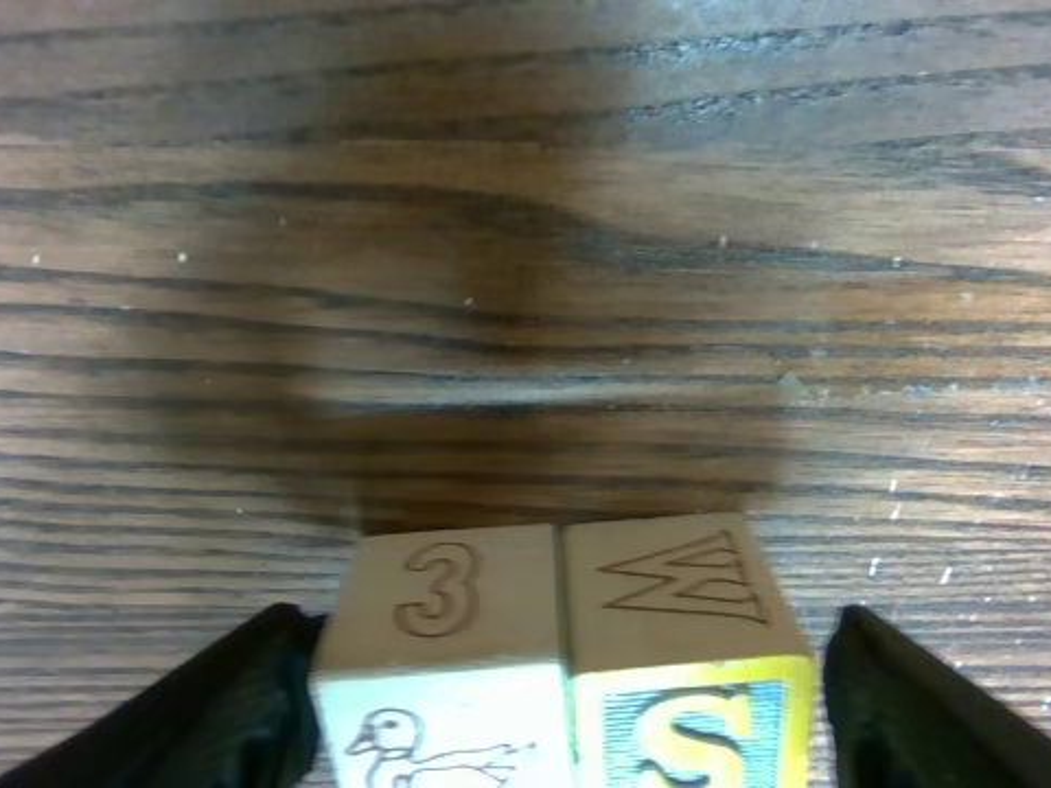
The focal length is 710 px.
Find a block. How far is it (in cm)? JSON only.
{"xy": [693, 670], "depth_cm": 8.5}
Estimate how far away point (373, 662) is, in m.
0.087
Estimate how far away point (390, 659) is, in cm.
8.7
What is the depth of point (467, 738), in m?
0.089
